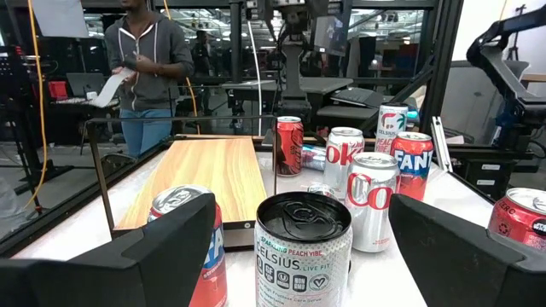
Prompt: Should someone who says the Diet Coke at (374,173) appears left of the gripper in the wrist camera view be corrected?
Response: Yes.

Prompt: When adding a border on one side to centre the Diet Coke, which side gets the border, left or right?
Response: Right.

